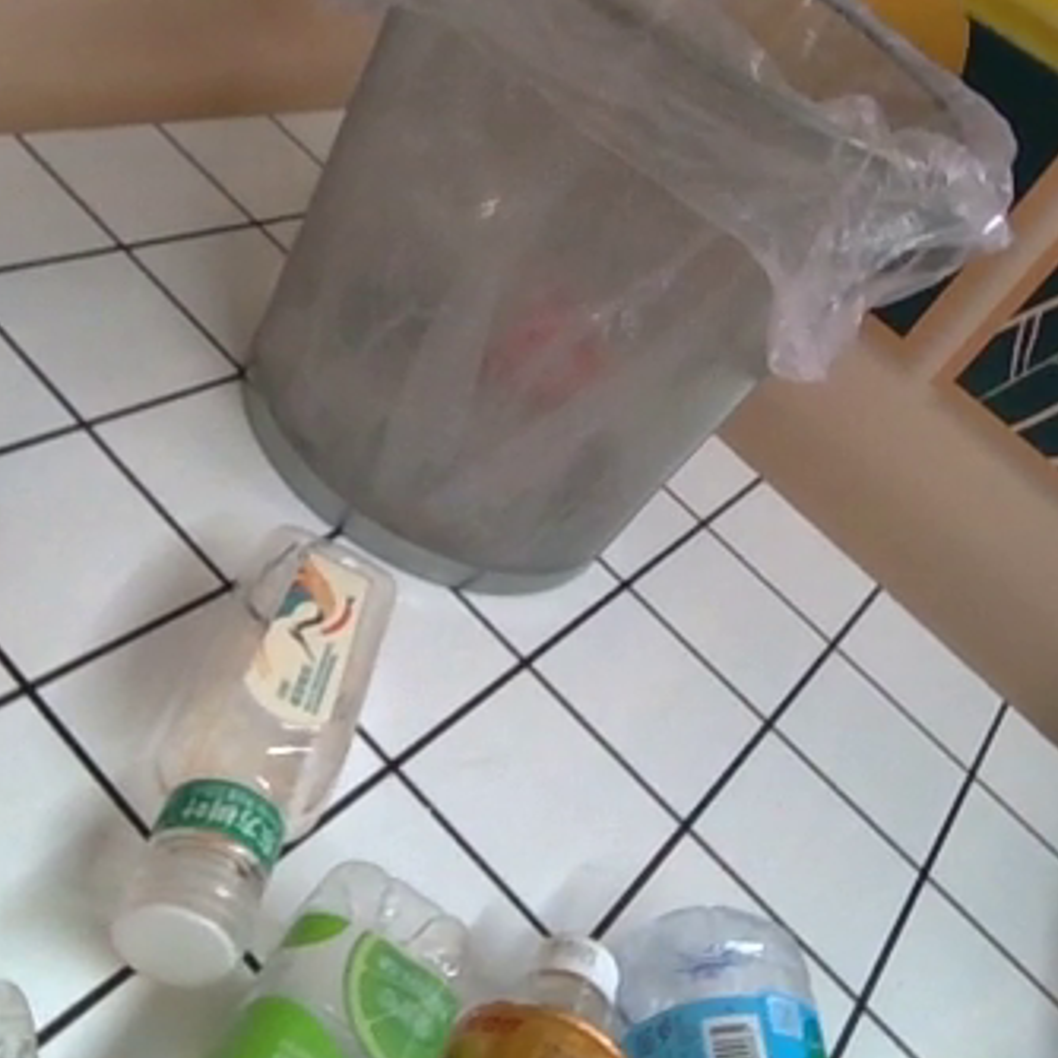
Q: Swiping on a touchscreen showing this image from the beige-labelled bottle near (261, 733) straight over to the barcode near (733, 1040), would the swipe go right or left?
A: right
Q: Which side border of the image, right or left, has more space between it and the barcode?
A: left
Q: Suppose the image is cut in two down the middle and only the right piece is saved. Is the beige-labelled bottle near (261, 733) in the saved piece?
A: no
